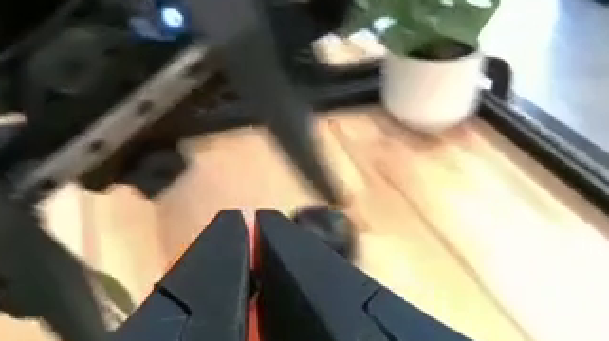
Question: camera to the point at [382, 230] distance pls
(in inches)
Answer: approx. 20.8 inches

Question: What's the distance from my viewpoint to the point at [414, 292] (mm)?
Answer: approx. 469 millimetres

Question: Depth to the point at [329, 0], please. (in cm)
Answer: approx. 21.3 centimetres

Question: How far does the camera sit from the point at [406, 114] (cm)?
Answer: approx. 64.6 centimetres

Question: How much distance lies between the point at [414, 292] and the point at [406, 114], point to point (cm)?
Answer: approx. 22.9 centimetres

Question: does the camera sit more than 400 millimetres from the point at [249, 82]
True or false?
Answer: false

